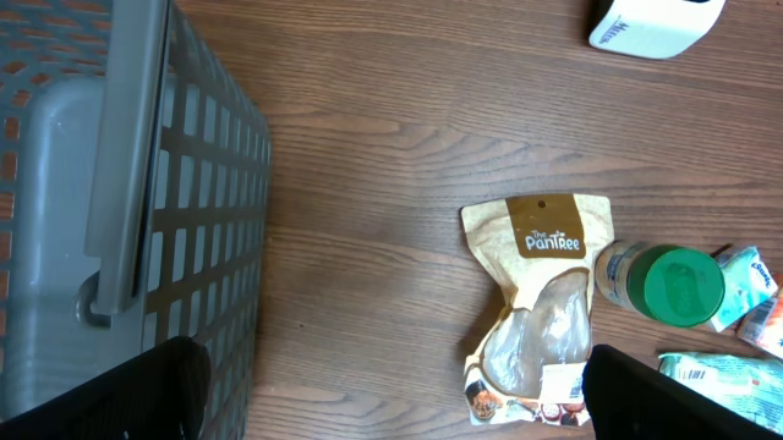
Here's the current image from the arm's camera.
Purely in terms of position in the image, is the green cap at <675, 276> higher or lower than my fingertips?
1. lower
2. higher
2
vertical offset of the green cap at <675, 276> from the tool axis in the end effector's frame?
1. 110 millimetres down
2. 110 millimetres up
1
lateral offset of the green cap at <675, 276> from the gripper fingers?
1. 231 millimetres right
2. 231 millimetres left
1
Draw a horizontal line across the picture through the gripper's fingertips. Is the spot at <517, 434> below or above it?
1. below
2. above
1
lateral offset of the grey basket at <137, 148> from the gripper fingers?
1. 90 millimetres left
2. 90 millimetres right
1
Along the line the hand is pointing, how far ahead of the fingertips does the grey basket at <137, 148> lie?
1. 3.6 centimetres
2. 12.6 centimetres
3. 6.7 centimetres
3
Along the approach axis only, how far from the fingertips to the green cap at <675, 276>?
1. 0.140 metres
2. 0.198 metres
2
